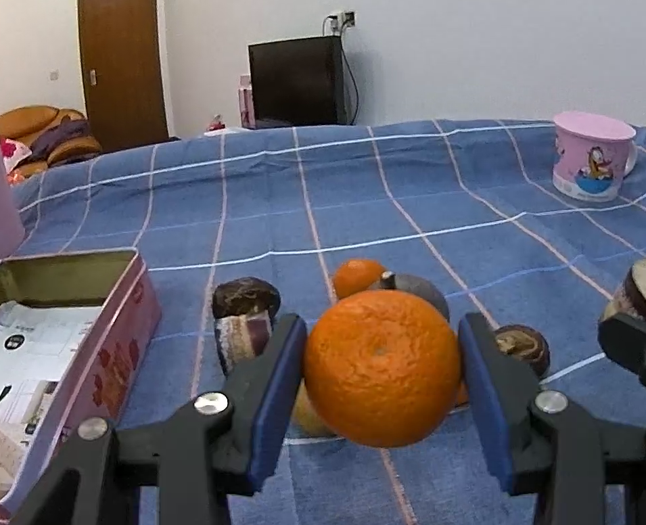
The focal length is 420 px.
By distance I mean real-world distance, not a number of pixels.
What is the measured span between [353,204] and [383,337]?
0.327 metres

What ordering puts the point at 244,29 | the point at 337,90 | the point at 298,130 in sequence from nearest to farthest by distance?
the point at 298,130, the point at 337,90, the point at 244,29

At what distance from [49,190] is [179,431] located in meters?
0.523

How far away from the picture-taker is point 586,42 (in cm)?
82.8

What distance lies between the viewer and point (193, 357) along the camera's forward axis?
0.774ft

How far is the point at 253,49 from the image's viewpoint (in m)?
1.965

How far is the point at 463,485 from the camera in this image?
148 mm

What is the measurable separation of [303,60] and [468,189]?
4.982 ft

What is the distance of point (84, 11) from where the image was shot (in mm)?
3067

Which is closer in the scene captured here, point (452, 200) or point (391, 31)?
point (452, 200)

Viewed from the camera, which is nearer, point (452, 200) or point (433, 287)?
point (433, 287)

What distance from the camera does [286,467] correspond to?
0.544 feet

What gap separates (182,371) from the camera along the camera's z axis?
22.6 centimetres

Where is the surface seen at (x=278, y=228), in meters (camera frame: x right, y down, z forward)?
(-0.042, -0.031, 0.385)

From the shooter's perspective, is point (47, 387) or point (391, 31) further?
point (391, 31)

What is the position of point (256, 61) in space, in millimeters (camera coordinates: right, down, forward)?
(-378, -1044, 1985)

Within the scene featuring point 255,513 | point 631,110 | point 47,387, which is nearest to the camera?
point 255,513

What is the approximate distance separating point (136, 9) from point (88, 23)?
544 mm

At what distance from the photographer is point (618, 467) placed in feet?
0.192

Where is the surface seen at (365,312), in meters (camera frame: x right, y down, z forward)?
(0.011, 0.014, 0.111)

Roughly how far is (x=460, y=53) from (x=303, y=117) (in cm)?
85.0

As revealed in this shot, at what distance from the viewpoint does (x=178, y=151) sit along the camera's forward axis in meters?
0.466

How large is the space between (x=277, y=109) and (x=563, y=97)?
1.417 meters
